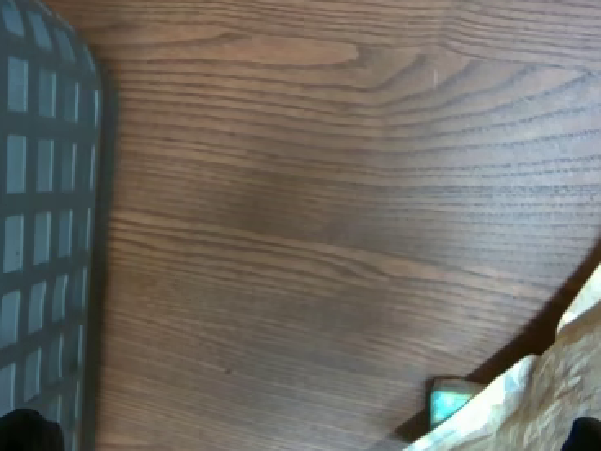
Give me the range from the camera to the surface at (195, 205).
35.1 cm.
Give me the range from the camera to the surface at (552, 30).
30.4 cm.
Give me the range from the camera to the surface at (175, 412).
36.5 cm.
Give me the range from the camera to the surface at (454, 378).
32.6 cm.
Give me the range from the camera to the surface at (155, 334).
36.3 cm.
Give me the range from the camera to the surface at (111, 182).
36.0 cm.
